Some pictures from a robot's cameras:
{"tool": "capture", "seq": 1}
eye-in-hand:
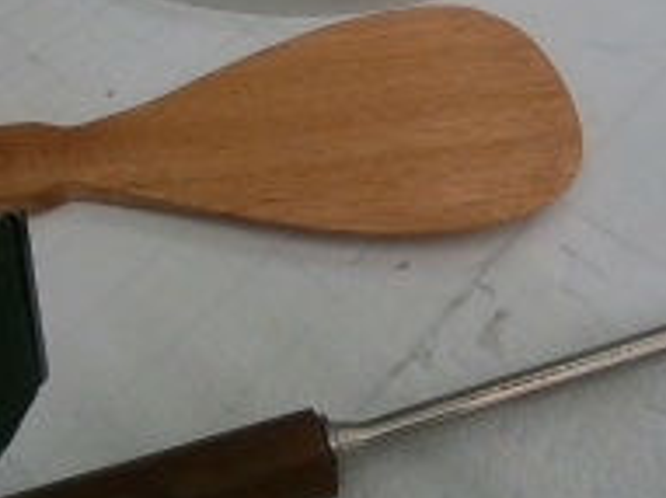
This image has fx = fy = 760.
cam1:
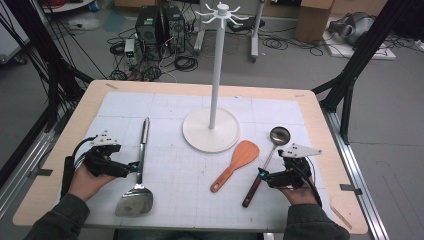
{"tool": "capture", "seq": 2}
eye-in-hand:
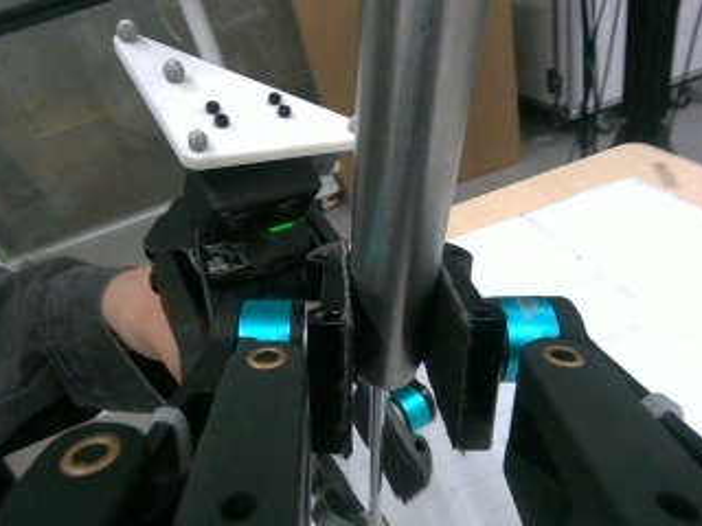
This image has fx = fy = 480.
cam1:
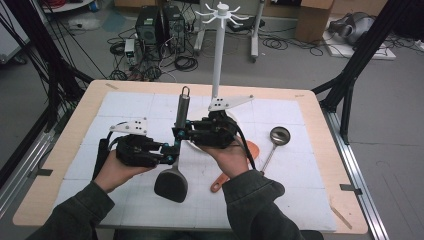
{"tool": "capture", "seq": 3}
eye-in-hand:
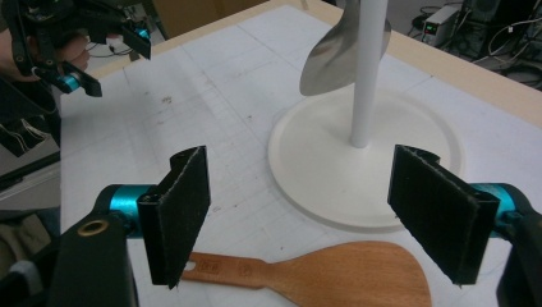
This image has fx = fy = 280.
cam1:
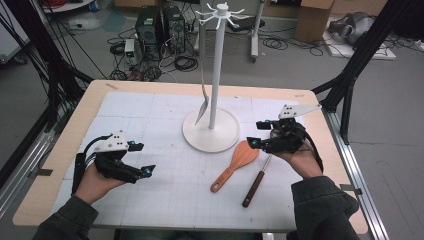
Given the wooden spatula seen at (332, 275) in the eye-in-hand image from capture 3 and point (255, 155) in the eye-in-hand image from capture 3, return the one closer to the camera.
the wooden spatula seen at (332, 275) in the eye-in-hand image from capture 3
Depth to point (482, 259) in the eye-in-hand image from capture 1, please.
approx. 6.9 in
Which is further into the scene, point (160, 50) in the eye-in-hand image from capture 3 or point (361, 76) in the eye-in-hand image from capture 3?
point (160, 50) in the eye-in-hand image from capture 3
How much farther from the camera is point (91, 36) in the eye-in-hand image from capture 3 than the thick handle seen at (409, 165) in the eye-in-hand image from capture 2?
9.8 in
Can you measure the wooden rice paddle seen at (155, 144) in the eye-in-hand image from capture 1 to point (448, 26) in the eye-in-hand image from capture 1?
approx. 3.4 in
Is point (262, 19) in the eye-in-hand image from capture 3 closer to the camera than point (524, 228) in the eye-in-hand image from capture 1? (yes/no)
no
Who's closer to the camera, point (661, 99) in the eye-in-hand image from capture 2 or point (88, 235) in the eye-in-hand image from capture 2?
point (661, 99) in the eye-in-hand image from capture 2
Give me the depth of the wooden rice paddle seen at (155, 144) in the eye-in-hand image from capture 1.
approx. 7.3 in
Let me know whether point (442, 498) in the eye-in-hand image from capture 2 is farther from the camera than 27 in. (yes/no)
no
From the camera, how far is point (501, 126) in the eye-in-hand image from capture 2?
approx. 75.5 in
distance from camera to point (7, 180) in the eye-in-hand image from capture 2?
approx. 91.1 in
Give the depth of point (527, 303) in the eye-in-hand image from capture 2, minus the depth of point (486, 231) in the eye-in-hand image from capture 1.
-3.7 in
